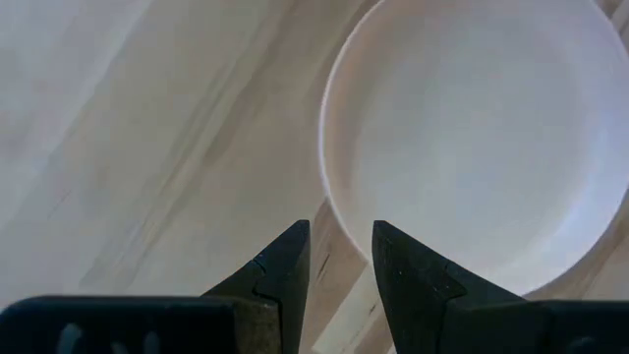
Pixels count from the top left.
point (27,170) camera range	6.5 inches.
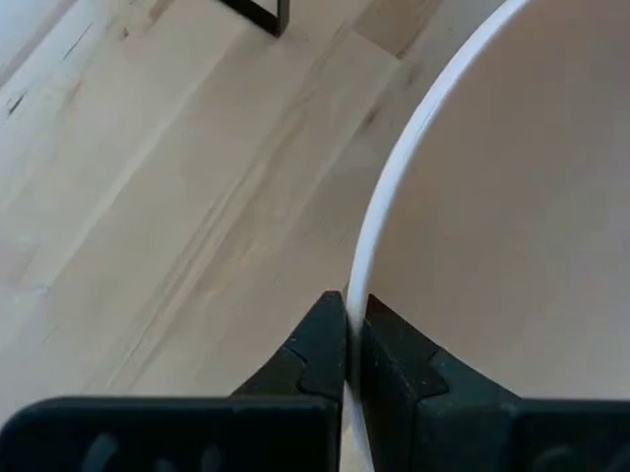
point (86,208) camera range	9.3 inches.
